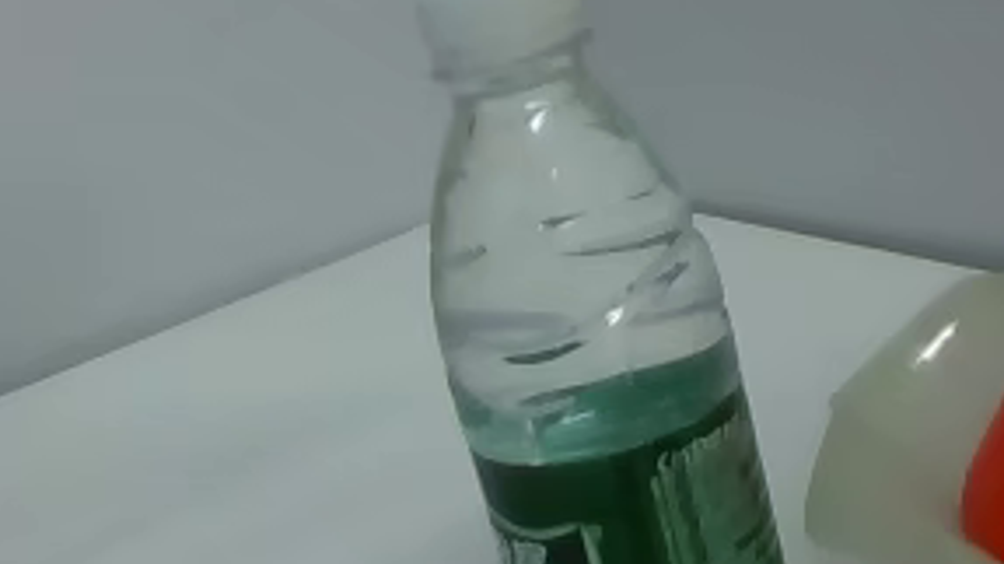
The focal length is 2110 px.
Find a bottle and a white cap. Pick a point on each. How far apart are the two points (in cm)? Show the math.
Bottle: at (571, 267), depth: about 41.2 cm
White cap: at (502, 5), depth: about 40.4 cm
Gap across the image: about 5.2 cm
Depth gap = 41.2 - 40.4 = 0.8 cm
Total distance = sqrt(gap across the image^2 + depth gap^2) = sqrt(5.2^2 + 0.8^2) = 5.3 cm
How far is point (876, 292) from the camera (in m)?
0.71
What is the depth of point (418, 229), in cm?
94.1
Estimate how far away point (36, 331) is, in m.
0.88
